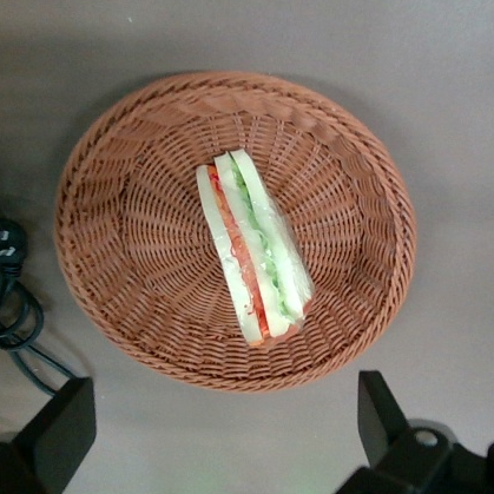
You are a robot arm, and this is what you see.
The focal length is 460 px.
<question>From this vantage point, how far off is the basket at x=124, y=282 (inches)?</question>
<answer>16.5 in.</answer>
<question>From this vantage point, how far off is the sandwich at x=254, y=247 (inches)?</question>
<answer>13.0 in.</answer>
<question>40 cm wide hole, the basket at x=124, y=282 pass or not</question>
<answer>Yes.</answer>
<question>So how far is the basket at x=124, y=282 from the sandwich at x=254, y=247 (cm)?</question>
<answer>16.0 cm.</answer>
